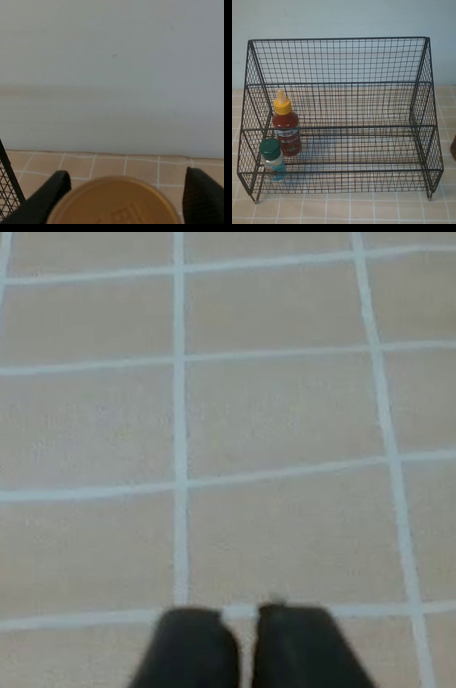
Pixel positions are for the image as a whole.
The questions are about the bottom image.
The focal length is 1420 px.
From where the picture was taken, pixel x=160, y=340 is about 36 centimeters away.
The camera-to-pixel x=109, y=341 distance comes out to 36 centimeters.
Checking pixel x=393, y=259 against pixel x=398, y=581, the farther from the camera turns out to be pixel x=393, y=259.
